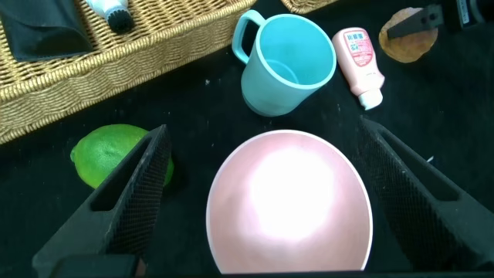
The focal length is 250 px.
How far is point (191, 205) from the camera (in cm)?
26.1
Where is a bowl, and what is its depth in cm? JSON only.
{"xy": [289, 205], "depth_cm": 27.4}
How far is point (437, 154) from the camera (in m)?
0.35
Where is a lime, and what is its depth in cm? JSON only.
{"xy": [116, 154], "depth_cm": 20.2}
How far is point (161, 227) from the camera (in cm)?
24.9
